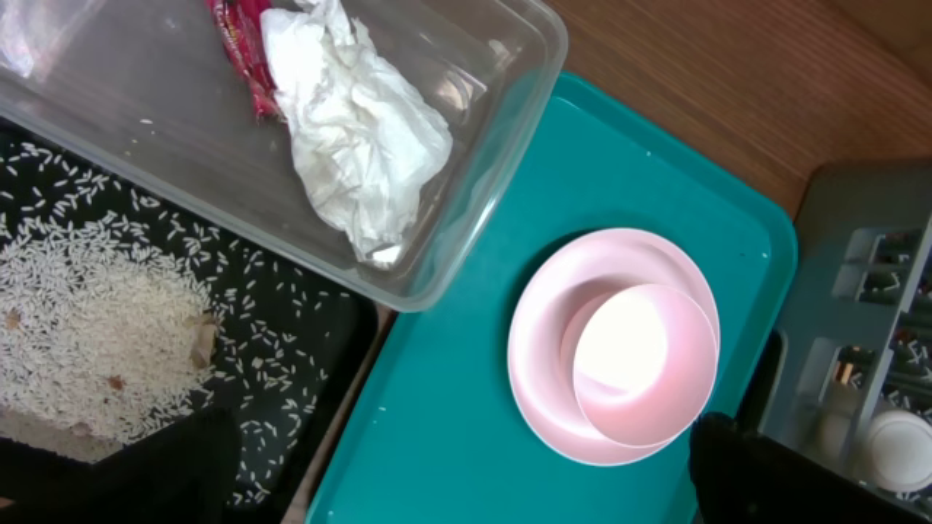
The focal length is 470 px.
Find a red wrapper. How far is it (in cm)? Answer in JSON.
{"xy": [241, 37], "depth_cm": 27.2}
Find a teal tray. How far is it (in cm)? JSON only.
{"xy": [441, 459], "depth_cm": 35.9}
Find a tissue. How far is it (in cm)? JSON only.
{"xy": [370, 136], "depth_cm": 30.1}
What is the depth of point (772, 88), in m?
0.43
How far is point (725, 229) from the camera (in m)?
0.41
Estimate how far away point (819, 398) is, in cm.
36.6
